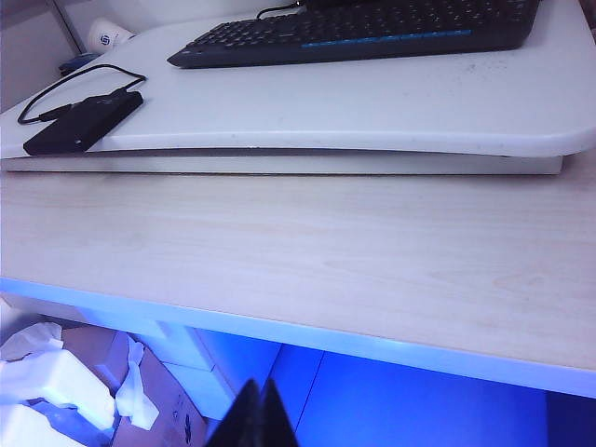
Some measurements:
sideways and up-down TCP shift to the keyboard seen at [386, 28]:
87 millimeters to the right; 22 millimeters up
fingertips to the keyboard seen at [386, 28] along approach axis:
426 millimeters
